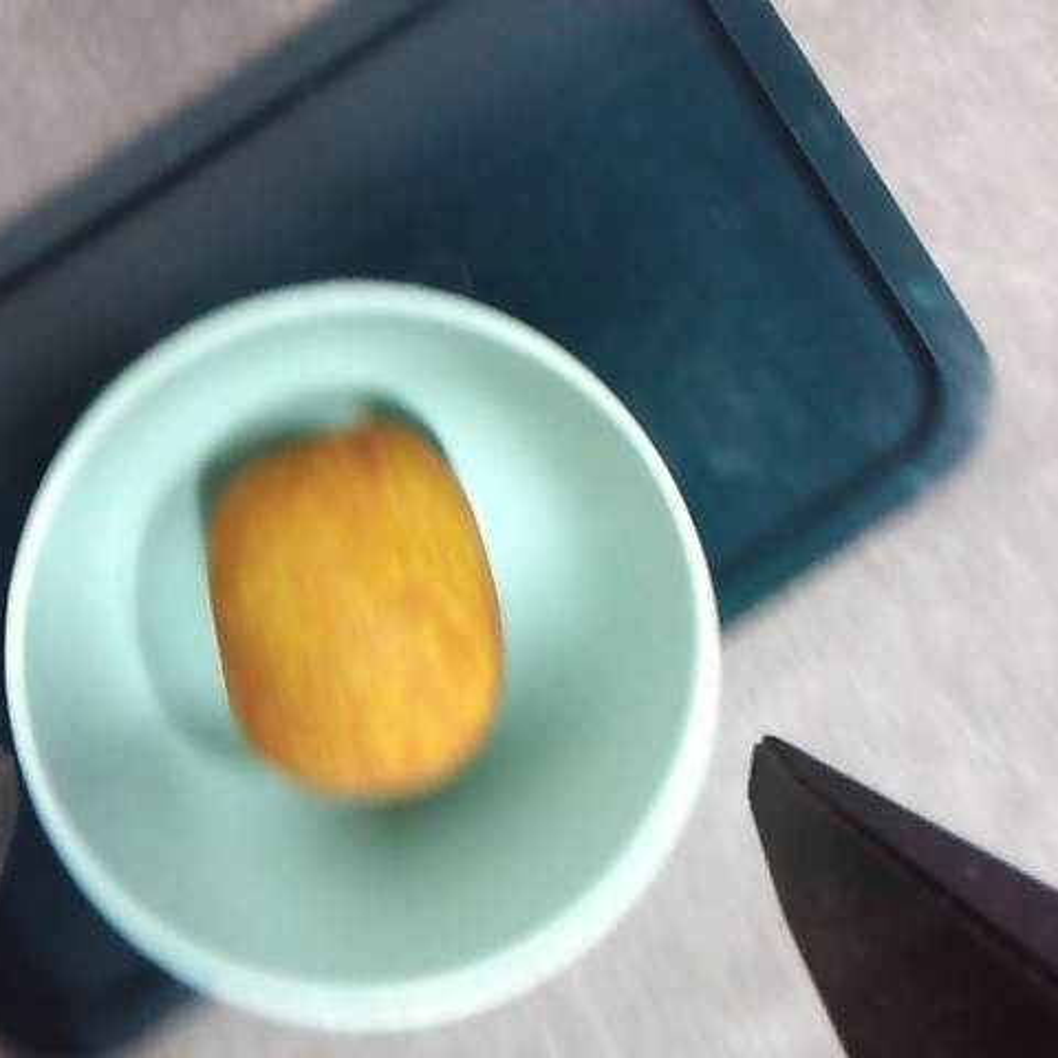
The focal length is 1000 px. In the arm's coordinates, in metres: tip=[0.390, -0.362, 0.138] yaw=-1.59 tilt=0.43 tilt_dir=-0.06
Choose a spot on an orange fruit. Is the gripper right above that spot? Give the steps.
Orange fruit: at (358, 611)
Going straight down, the gripper lands at: (386, 714)
Offset right in the image ≈ -0.005 m
Offset up in the image ≈ 0.019 m
Image right, in the arm's axes = (cos(yaw), sin(yaw)) = (cos(-1.59), sin(-1.59)) = (-0.019, -1.000)
Image up, in the arm's axes = (-sin(yaw), cos(yaw)) = (1.000, -0.019)
Move = offset right × image right + offset up × image up = -0.005 × (-0.019, -1.000) + 0.019 × (1.000, -0.019) = (0.019, 0.005) m
Goal = tip + move = (0.390, -0.362) + (0.019, 0.005) = (0.409, -0.357) m
Distance to move = √(0.019² + 0.005²) = 0.01965 m
Lined up (within 0.02 m)? 0.01965 < 0.02, so yes
